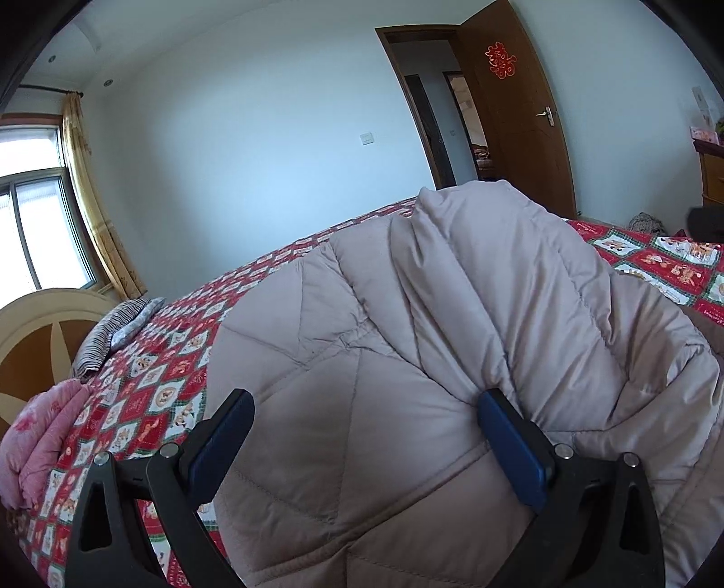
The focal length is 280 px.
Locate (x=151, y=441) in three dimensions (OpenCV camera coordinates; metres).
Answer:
(-0.333, 0.203, 0.304)

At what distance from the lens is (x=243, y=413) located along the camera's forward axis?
96mm

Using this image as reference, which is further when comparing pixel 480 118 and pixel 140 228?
pixel 480 118

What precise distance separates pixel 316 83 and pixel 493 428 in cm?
241.4

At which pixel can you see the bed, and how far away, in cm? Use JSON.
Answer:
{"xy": [154, 389], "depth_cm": 43.2}

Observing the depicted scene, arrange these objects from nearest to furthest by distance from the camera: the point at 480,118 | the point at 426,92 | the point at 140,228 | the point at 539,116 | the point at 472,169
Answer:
the point at 539,116
the point at 140,228
the point at 480,118
the point at 426,92
the point at 472,169

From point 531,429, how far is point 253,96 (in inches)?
96.10

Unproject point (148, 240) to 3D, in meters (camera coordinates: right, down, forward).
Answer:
(-1.856, -0.609, 1.802)

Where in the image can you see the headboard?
(32, 335)

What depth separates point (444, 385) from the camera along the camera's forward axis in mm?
106

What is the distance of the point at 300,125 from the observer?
1.747 metres

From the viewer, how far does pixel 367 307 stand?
131mm

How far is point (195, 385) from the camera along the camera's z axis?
0.405 meters

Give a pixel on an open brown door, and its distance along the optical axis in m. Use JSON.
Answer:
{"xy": [516, 113], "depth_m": 1.598}

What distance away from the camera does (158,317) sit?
110.3cm

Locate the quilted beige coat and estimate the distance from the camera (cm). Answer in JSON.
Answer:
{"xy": [453, 362], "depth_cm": 10.7}

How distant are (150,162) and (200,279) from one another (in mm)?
1165

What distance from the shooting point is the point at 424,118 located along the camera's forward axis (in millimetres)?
3217

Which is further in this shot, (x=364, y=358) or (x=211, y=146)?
(x=211, y=146)

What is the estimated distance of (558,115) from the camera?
1.245 m

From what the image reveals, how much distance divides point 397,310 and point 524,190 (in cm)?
266.2

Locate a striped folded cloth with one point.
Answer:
(113, 330)
